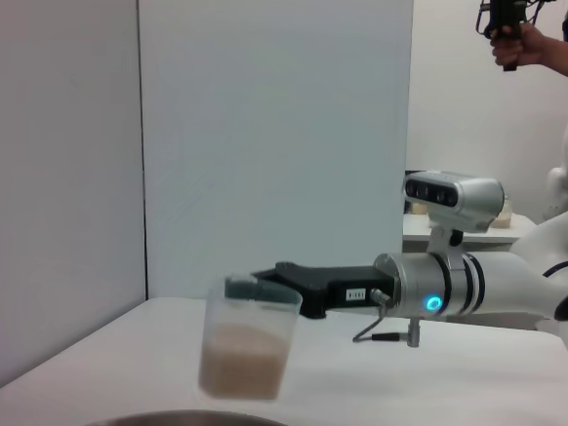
Operator: What is the depth value of the spot at pixel x=504, y=263 (inches)?
Robot: Roughly 21.0 inches from the viewpoint.
Operator: depth check: the spot at pixel x=418, y=164 vs the spot at pixel x=274, y=251, which is farther
Robot: That's the spot at pixel x=418, y=164.
Operator: Which is closest to the camera between the spot at pixel x=133, y=360 and the spot at pixel x=414, y=212?
Robot: Pretty sure it's the spot at pixel x=133, y=360.
